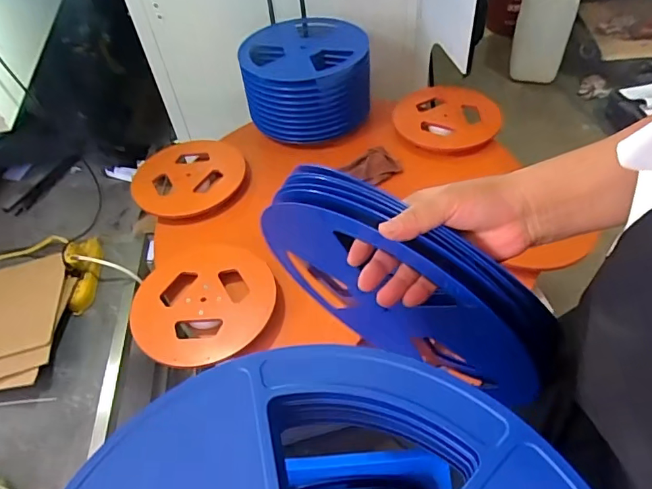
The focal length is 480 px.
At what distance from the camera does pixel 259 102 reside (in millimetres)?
1198

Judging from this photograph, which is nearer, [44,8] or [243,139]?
[44,8]

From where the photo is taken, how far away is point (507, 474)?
0.25m

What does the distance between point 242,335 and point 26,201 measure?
1.65 m

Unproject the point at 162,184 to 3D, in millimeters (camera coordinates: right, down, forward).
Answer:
(-392, -144, 1153)

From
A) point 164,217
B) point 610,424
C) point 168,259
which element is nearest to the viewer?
point 610,424

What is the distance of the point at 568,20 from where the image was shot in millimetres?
2097

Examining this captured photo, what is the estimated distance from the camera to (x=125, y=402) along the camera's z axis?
0.87 m

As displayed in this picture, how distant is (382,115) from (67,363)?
0.93 meters

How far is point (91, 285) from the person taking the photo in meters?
1.05

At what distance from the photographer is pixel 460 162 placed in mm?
1218

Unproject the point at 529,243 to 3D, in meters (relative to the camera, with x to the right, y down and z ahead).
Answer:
(0.156, -0.001, 0.368)

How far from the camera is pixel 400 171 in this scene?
1176 millimetres

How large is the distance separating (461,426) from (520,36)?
220.2cm

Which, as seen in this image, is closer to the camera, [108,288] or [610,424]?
[610,424]

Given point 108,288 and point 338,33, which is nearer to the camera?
point 108,288

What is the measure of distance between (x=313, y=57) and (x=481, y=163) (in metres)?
0.50

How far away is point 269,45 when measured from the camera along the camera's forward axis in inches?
49.11

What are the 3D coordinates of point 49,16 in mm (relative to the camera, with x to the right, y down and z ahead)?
(-591, -487, 1028)

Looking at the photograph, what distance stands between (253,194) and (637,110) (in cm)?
150.9

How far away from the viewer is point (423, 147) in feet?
3.92

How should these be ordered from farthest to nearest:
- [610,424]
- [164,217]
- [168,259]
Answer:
[164,217] > [168,259] > [610,424]

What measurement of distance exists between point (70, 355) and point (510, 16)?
2.58 m
